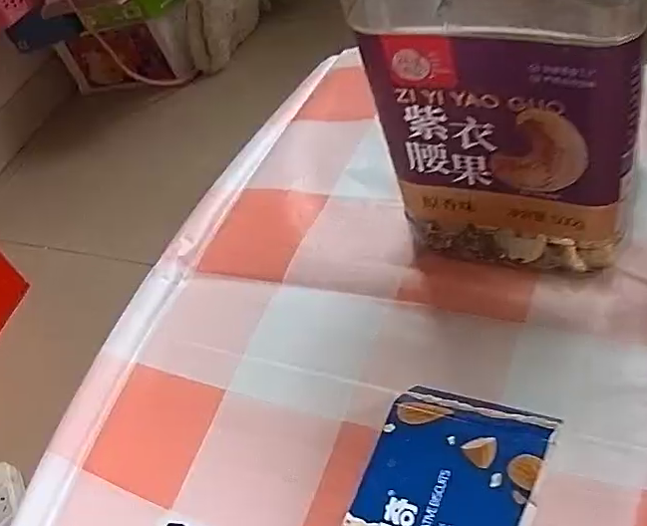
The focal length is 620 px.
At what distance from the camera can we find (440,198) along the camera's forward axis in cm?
23.5

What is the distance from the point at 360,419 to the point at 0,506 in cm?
53.2

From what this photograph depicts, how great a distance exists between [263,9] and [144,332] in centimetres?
101.2

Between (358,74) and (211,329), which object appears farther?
(358,74)

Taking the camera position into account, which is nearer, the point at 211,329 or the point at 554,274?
the point at 554,274

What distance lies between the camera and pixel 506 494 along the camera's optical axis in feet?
0.559

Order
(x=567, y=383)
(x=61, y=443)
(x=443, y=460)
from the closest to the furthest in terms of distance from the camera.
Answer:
(x=443, y=460), (x=567, y=383), (x=61, y=443)

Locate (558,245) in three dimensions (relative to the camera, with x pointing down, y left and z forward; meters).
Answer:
(-0.009, -0.094, 0.236)

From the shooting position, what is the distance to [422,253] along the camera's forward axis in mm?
269

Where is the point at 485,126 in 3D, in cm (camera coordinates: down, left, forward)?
(-4.6, -5.2, 19.6)

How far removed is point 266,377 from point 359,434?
0.168 ft

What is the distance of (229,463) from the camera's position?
23.2 cm

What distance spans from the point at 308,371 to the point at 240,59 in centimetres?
93.5

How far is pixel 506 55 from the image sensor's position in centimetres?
16.8

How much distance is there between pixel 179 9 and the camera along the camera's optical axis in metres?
0.988

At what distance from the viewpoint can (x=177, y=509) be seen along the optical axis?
226 mm

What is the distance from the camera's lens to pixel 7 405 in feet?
2.281

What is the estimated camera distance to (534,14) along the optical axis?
0.512 feet

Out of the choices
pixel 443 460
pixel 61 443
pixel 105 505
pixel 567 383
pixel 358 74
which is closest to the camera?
pixel 443 460

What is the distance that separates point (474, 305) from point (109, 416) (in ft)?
0.562

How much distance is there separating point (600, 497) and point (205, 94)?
0.972m

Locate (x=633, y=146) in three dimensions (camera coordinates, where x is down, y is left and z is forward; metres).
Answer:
(-0.043, -0.102, 0.187)
